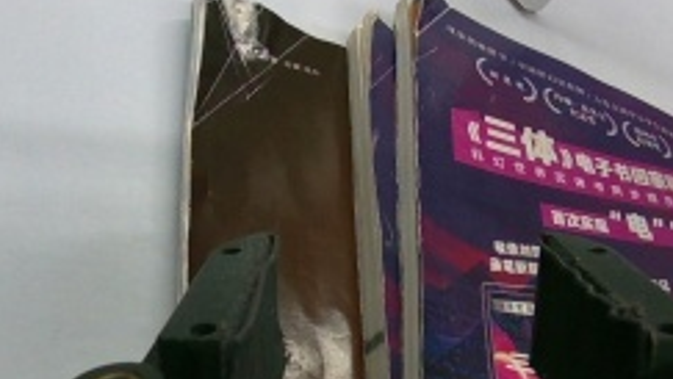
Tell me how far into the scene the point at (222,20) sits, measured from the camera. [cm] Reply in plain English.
Approximately 20.7 centimeters.
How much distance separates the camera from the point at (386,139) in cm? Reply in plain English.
It's about 20.1 centimeters away.
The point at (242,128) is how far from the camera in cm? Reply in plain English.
Its depth is about 19.2 centimeters.
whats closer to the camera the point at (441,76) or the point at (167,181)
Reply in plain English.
The point at (167,181) is closer.
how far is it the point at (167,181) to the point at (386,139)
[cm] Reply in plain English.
Around 7.1 centimeters, point to point.
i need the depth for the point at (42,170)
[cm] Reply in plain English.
16.4 centimeters.
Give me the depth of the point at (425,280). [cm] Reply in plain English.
16.5 centimeters or so.
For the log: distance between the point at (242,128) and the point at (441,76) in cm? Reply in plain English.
Roughly 7.6 centimeters in a straight line.
